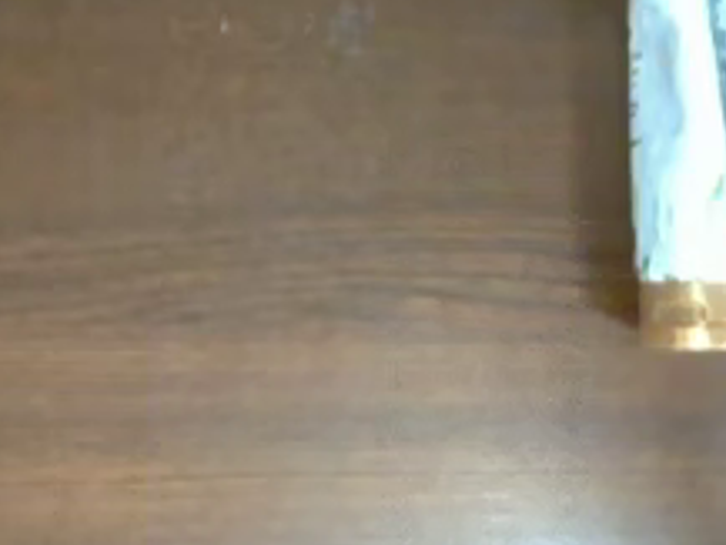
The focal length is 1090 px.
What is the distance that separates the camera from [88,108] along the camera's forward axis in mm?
408

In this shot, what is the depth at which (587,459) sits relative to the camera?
1.578 feet

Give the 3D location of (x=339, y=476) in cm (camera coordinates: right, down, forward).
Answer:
(-1.1, 8.3, 44.4)

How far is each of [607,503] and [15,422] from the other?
0.826 ft

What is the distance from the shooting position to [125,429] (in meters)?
0.414

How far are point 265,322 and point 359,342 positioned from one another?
0.040 meters

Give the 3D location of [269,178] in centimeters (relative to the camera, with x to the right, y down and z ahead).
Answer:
(-3.8, -3.7, 43.2)

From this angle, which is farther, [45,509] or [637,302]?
[637,302]

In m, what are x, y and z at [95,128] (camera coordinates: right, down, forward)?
(-0.103, -0.055, 0.409)

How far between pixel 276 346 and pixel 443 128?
0.368 ft

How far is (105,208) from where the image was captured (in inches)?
16.14

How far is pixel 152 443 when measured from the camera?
0.417m

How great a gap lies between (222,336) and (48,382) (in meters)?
0.071

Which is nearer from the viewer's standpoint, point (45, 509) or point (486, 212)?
point (45, 509)

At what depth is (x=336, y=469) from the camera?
443 mm

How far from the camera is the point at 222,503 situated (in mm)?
428

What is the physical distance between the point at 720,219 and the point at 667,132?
0.040 m

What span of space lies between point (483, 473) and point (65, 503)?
17.3cm

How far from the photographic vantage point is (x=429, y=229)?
455 millimetres

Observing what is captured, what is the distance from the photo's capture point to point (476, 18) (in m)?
0.461
